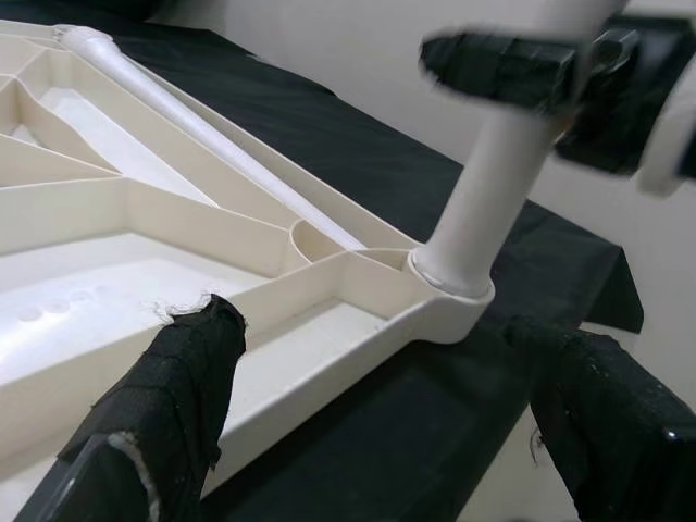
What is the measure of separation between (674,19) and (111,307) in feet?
0.88

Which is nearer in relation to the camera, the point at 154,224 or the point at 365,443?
the point at 365,443

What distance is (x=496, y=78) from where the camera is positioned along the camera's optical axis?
18.6 cm

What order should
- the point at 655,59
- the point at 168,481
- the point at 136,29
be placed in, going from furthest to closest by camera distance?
the point at 136,29 > the point at 655,59 > the point at 168,481

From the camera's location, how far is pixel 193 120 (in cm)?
36.3

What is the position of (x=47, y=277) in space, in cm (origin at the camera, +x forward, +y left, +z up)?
(22.9, 15.7, -0.9)

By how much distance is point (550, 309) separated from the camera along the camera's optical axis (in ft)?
1.24

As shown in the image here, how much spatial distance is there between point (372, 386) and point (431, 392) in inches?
1.29

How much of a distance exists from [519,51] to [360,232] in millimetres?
162

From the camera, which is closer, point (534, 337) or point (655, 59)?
point (534, 337)

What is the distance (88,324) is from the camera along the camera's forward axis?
0.21 meters

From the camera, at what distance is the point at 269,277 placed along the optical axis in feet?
0.91

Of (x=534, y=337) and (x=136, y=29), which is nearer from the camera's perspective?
(x=534, y=337)

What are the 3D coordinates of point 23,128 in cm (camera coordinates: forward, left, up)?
(32.9, 24.3, 9.8)

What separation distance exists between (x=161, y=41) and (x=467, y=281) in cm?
78.0

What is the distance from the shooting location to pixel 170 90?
1.339 feet

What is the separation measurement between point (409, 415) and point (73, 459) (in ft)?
0.59

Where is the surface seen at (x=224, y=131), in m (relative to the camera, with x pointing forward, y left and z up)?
(0.376, 0.107, 0.110)

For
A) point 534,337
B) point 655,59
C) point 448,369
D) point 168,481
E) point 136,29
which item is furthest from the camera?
point 136,29

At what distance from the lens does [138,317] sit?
22.5cm

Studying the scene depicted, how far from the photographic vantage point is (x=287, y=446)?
0.19 metres

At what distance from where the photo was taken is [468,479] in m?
0.20

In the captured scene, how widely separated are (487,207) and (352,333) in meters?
0.10
